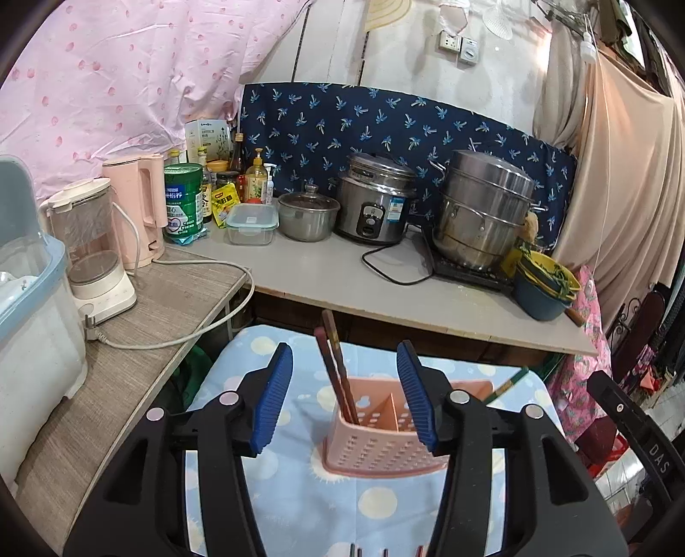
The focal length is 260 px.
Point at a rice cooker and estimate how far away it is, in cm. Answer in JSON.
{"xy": [374, 194], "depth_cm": 72.5}
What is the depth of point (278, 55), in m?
0.821
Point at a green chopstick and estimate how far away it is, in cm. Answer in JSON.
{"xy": [522, 372], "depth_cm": 19.9}
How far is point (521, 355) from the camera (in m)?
0.678
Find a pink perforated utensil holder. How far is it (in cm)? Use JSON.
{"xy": [381, 447], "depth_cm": 22.7}
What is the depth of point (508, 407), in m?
0.389
